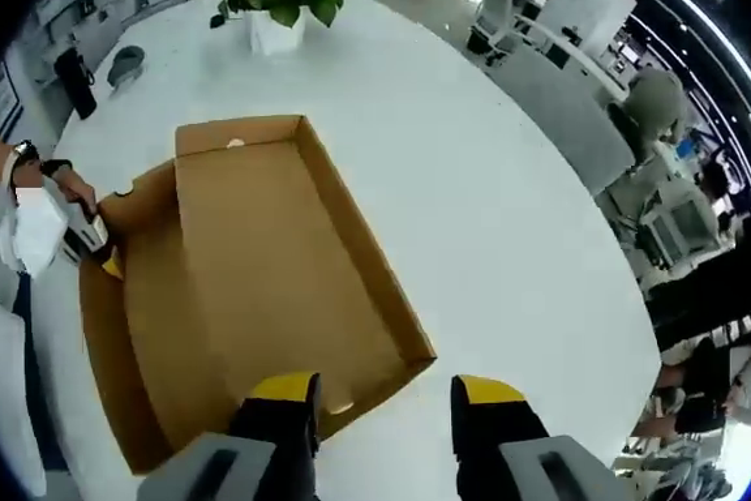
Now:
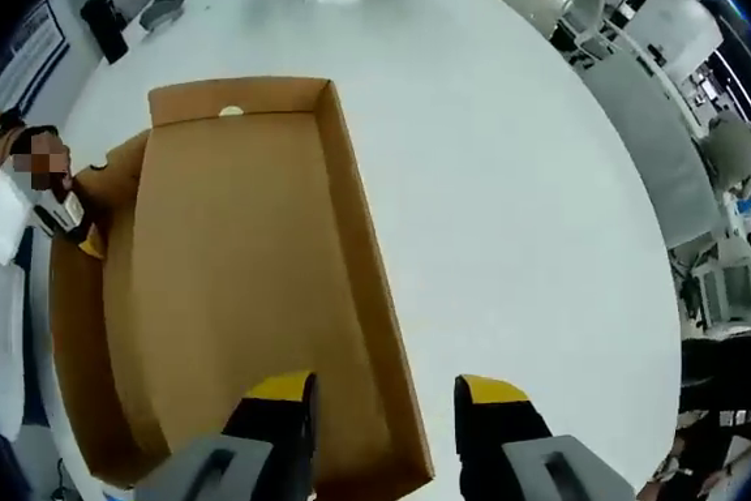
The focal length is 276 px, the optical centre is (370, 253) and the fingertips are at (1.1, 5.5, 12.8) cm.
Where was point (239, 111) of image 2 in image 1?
[241, 143]
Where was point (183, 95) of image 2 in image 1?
[200, 131]
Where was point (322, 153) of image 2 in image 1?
[308, 172]
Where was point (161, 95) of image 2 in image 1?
[184, 132]
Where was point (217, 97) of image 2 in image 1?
[224, 132]
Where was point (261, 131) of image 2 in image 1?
[260, 157]
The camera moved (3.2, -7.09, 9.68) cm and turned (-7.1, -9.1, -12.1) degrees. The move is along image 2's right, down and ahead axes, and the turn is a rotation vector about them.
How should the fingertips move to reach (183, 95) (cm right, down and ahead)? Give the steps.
In image 1: (200, 131)
Lens distortion: too large to triangulate
Depth by eye: about 15.9 cm
Right of the camera: about -15.4 cm
Down from the camera: about -13.0 cm
Offset = (right, down, depth) - fingertips = (-15.4, -13.0, 15.9) - (1.1, 5.5, 12.8) = (-16.5, -18.5, 3.1) cm
Between the fingers? no
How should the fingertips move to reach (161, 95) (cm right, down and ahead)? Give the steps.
In image 1: (184, 132)
Lens distortion: too large to triangulate
Depth by eye: about 14.7 cm
Right of the camera: about -17.1 cm
Down from the camera: about -12.9 cm
Offset = (right, down, depth) - fingertips = (-17.1, -12.9, 14.7) - (1.1, 5.5, 12.8) = (-18.2, -18.4, 1.9) cm
Between the fingers? no
